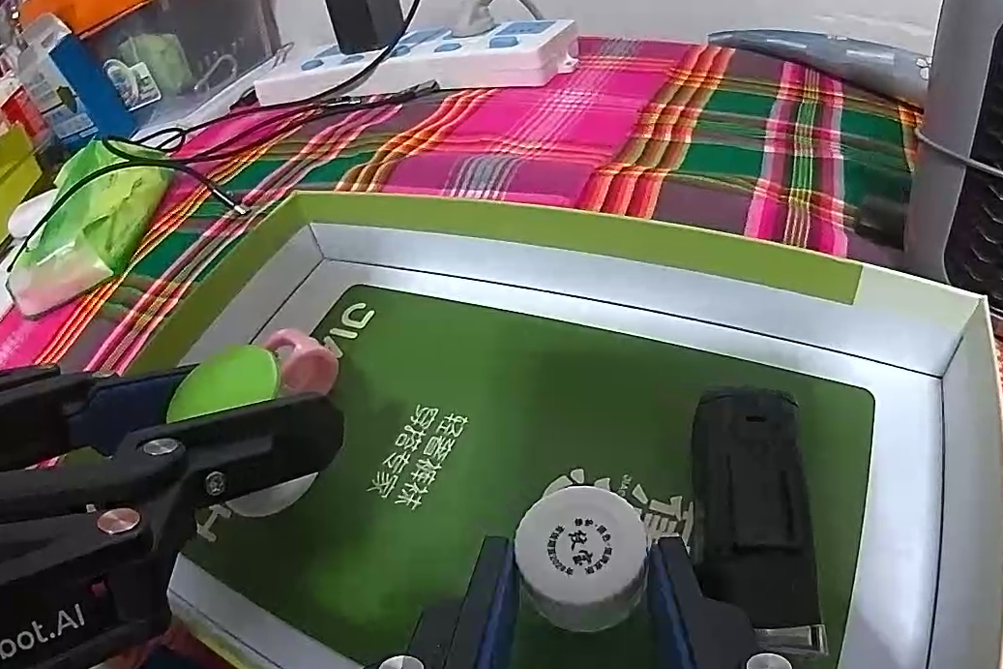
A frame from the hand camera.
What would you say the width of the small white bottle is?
0.025 metres
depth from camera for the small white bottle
0.113 metres
